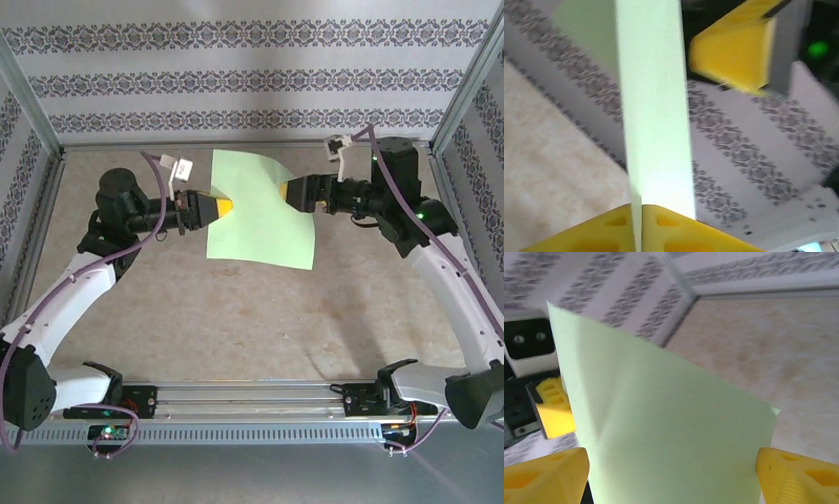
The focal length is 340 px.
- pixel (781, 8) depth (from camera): 0.165 meters
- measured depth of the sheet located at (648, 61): 0.121 meters
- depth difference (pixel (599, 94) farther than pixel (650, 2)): 0.654 meters
